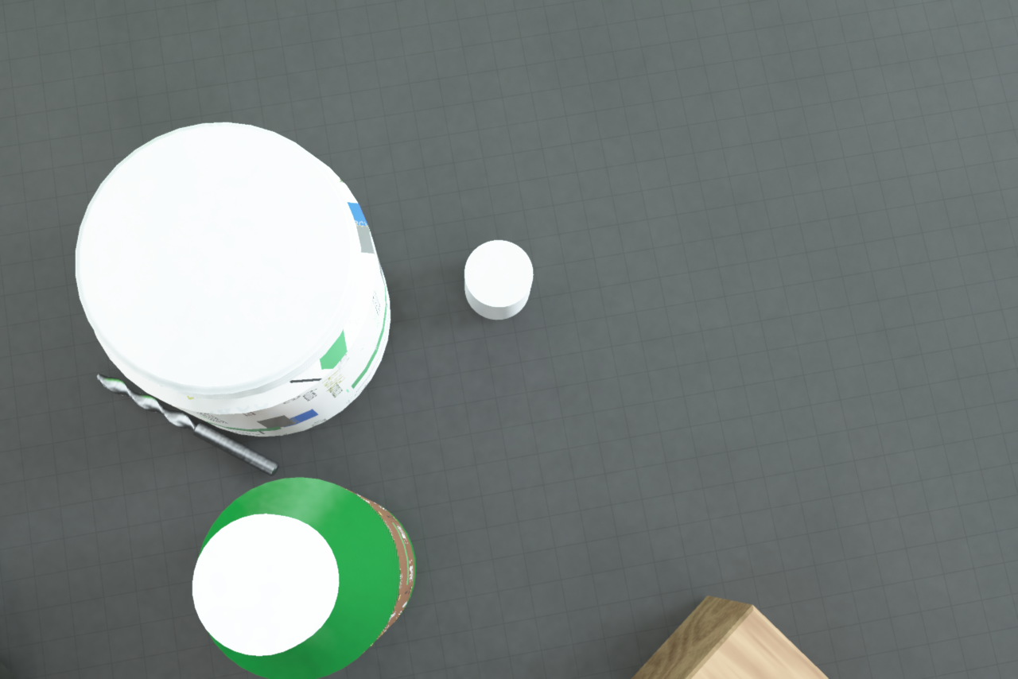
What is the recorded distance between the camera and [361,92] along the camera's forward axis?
0.445m

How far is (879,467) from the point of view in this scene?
0.426 metres

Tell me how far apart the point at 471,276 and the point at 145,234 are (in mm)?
119

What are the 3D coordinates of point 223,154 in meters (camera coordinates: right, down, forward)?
(-0.083, -0.054, 0.338)

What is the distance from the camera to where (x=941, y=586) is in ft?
1.376

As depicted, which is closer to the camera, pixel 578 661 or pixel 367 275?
pixel 367 275

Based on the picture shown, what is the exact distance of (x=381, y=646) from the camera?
0.409 metres

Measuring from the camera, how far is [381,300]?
15.05 inches

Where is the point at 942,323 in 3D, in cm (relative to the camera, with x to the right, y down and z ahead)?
(16.3, -0.6, 43.7)

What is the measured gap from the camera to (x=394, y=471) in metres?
0.420

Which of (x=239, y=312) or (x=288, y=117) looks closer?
(x=239, y=312)

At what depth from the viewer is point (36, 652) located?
15.93 inches

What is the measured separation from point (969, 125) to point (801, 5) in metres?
0.080

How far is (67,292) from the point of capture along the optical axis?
427 millimetres

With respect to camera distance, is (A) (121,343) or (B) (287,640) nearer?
(B) (287,640)

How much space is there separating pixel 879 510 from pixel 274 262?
237 millimetres

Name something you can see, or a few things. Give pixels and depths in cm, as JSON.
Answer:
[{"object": "bottle", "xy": [301, 578], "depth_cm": 25.2}]

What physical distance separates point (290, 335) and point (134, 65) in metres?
0.174
